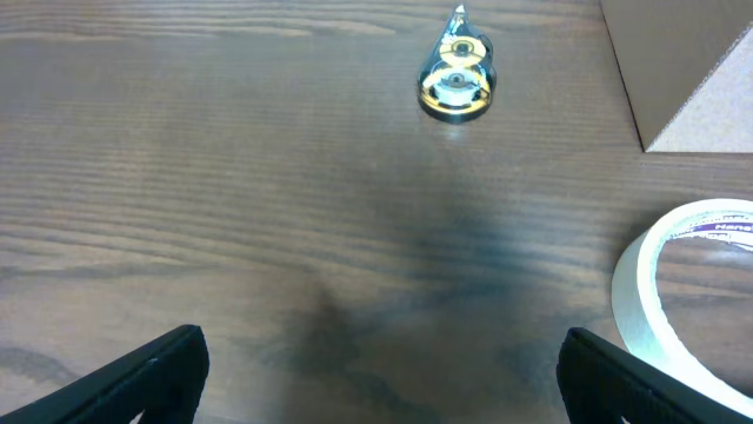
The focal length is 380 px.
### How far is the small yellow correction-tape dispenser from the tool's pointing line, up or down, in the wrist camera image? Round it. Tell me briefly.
2 inches up relative to the gripper axis.

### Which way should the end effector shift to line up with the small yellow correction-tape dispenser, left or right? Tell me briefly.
Hmm, right.

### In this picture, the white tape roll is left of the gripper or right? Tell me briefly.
Hmm, right.

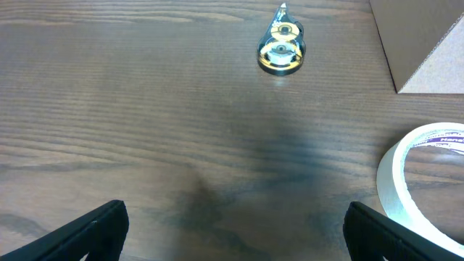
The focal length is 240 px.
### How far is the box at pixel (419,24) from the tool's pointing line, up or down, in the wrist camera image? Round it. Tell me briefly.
3 inches up relative to the gripper axis.

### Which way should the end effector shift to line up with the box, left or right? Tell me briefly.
Hmm, right.

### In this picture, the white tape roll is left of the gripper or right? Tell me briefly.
Hmm, right.

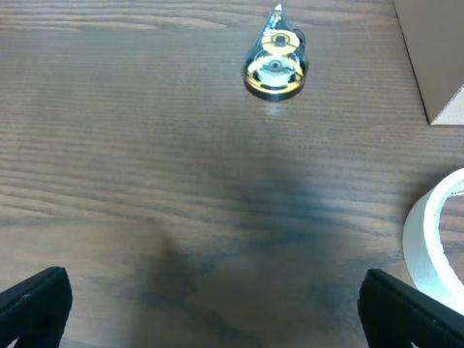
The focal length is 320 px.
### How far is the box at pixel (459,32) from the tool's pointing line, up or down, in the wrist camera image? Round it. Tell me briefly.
3 inches up relative to the gripper axis.

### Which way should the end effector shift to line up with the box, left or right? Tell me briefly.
Hmm, right.

